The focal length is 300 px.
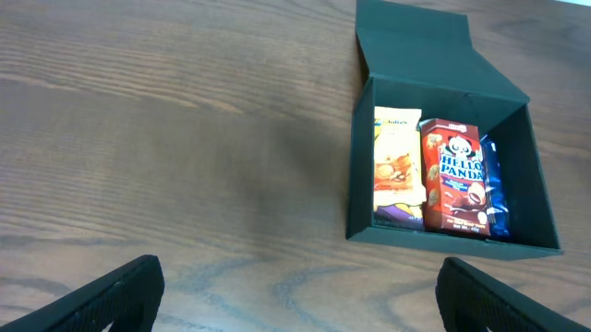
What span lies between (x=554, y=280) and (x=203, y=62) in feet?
1.76

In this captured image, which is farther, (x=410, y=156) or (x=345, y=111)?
(x=345, y=111)

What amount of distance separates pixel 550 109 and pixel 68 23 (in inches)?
29.22

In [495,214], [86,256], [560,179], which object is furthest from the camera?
[560,179]

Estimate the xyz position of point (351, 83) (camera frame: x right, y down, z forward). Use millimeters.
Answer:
(79, -123, 443)

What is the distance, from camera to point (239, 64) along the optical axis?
0.44m

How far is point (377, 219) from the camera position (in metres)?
0.33

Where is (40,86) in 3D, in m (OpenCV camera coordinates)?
(-0.339, -0.106, 0.390)

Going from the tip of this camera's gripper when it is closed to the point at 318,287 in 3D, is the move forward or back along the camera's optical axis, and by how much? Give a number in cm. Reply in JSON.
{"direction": "forward", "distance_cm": 23.5}

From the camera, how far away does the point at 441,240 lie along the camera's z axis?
0.30 meters

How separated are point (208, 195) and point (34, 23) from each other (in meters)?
0.37

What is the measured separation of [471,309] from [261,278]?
278mm

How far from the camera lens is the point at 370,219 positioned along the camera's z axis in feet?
0.94

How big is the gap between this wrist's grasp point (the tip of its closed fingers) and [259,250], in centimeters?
25.4

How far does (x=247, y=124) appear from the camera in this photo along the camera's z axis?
0.40 metres

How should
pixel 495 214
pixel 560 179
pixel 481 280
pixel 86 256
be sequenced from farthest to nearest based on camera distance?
1. pixel 560 179
2. pixel 495 214
3. pixel 86 256
4. pixel 481 280

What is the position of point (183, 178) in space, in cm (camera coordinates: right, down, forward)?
(-13.8, 1.4, 36.1)

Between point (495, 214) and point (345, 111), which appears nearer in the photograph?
point (495, 214)

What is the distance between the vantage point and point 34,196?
13.23 inches

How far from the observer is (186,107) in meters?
0.40

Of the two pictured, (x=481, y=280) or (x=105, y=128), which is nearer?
(x=481, y=280)

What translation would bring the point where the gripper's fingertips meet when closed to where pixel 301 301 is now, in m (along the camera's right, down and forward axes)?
(0.005, 0.112, 0.228)

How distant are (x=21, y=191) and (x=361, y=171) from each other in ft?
1.26

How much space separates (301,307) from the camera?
1.051 ft

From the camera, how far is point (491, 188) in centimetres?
36.8

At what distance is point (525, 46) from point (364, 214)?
466 millimetres

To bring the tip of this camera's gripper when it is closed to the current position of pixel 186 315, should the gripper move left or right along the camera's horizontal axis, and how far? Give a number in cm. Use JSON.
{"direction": "left", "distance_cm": 11.3}
